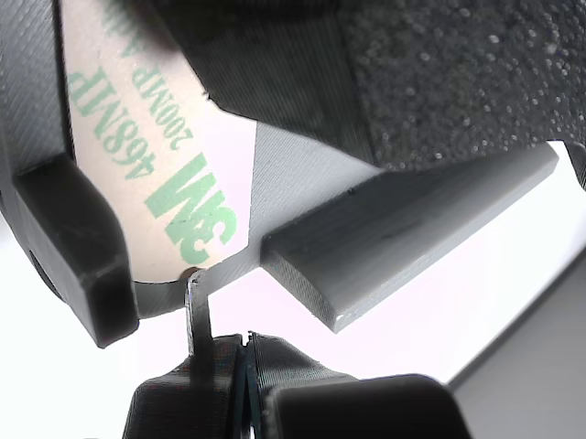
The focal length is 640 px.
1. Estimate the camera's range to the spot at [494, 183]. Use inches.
approximately 5.7 in
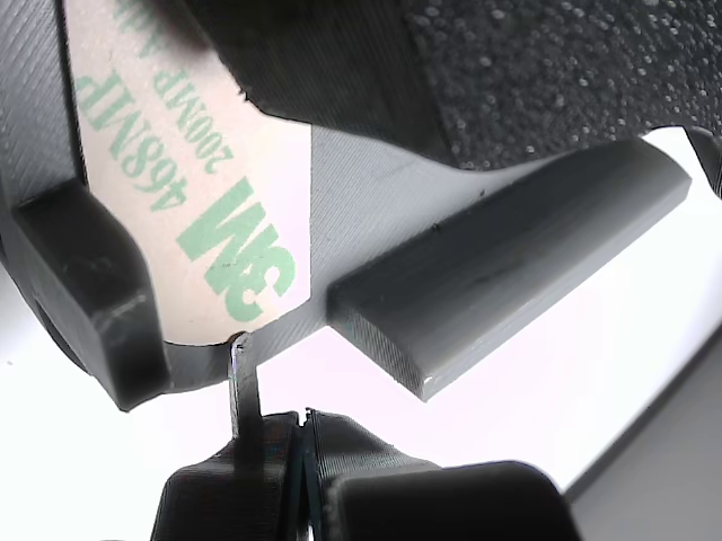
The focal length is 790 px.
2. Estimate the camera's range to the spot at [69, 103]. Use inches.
approximately 2.8 in
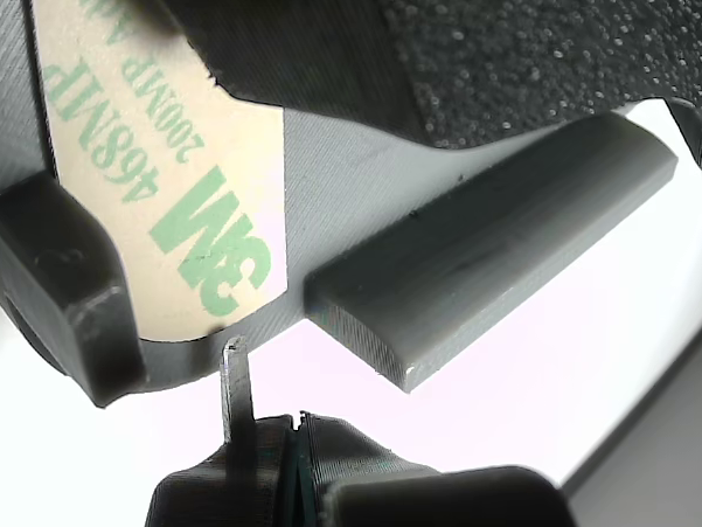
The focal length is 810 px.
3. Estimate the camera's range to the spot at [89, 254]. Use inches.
approximately 2.6 in
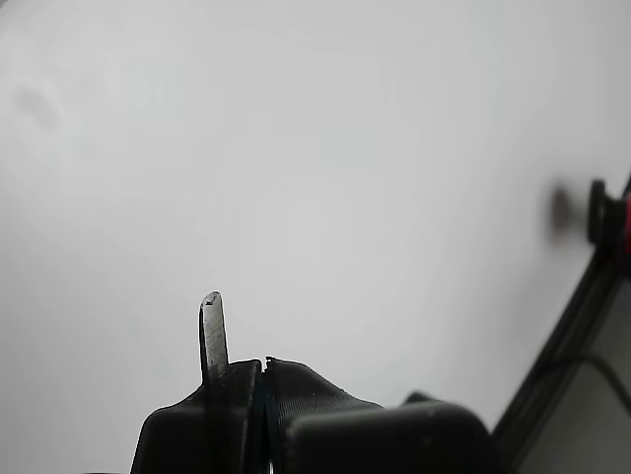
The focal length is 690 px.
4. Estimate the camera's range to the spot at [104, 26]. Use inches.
approximately 10.0 in
